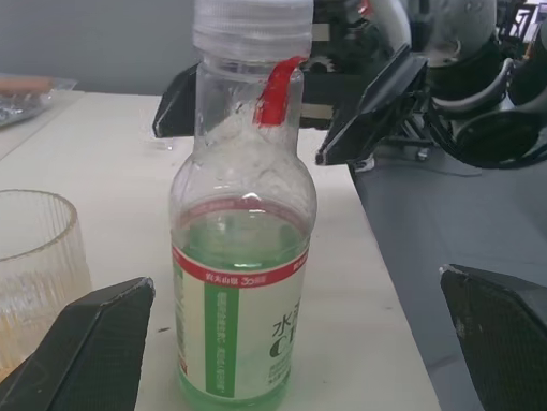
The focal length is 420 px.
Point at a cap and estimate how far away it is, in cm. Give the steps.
Pixel: (240, 24)
Edge pixels: (194, 25), (311, 25)
Span in pixels = 311 - 194 = 117 px
True span ≈ 3.8 cm
Distance = focal length × true span / span in pixels = 420 × 3.8 / 117 = 13.6 cm
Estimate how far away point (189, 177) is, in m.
0.162
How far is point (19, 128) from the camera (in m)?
0.530
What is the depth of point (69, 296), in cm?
20.4
